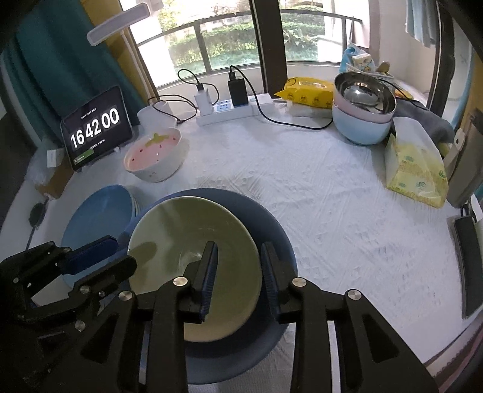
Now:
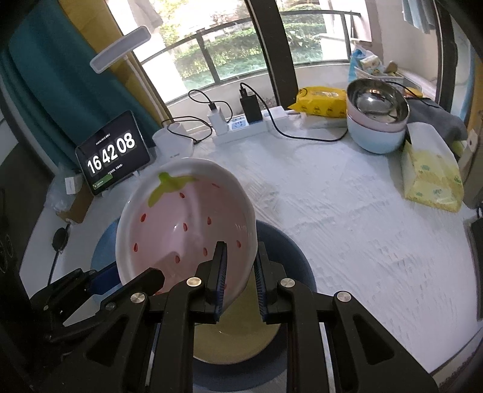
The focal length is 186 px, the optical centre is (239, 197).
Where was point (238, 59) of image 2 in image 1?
[232, 52]
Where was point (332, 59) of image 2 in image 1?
[327, 61]
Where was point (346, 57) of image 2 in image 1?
[340, 60]
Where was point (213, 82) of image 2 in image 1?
[204, 71]
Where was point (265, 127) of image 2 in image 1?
[250, 111]
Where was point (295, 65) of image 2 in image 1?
[288, 61]
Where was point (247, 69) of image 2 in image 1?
[240, 62]
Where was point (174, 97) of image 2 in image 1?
[164, 82]
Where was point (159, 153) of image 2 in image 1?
[142, 130]
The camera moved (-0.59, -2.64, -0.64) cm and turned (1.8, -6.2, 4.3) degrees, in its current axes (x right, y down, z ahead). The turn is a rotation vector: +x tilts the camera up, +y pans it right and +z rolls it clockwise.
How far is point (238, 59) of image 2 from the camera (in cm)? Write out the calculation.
In image 1: (232, 52)
Lens distortion: too large to triangulate
Estimated depth ≈ 152.4 cm
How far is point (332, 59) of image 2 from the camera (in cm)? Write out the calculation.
In image 1: (327, 61)
Lens distortion: too large to triangulate
Estimated depth ≈ 144.8 cm
